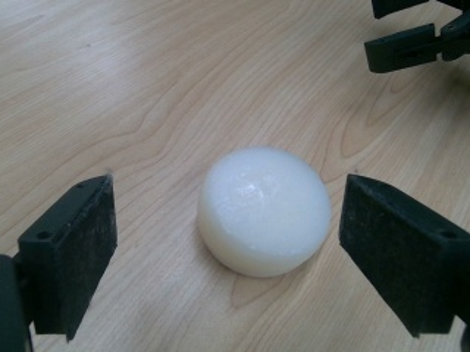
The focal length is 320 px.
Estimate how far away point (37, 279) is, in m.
0.066
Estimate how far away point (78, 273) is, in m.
0.074
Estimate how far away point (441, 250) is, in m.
0.064
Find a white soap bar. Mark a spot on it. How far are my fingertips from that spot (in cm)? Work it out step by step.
Where the fingertips would meet: at (222, 197), depth ~ 11.4 cm
White soap bar: at (265, 210), depth ~ 14.8 cm
Ahead = object depth - fingertip depth = 14.8 - 11.4 = 3.4 cm
Right of the fingertips ~ 2.3 cm
Down from the fingertips ~ 0.8 cm
Total distance = sqrt(ahead**2 + right**2 + down**2) = sqrt(3.4**2 + 2.3**2 + 0.8**2) = 4.2 cm
